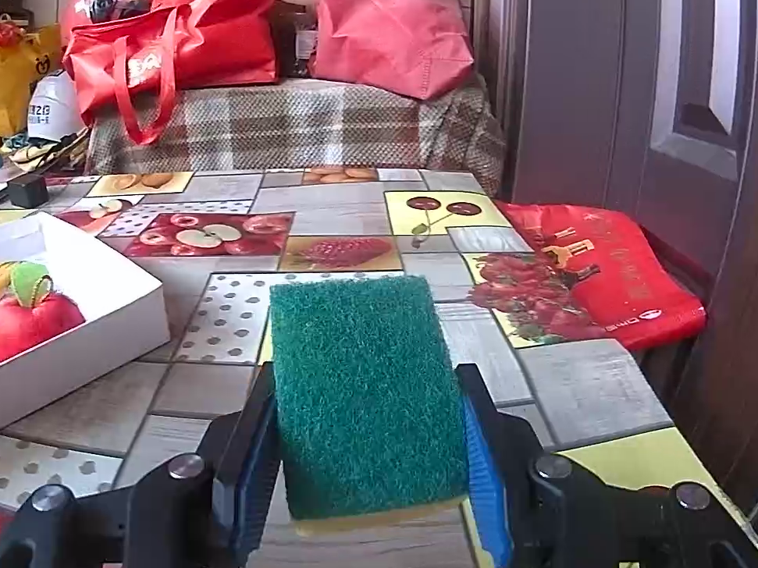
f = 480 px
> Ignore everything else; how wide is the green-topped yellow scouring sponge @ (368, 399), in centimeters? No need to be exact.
4
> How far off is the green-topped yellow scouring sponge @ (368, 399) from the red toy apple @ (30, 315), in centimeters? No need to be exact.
23
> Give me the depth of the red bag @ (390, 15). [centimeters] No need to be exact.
68
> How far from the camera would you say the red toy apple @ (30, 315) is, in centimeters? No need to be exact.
23
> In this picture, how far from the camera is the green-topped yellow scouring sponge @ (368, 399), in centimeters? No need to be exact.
10
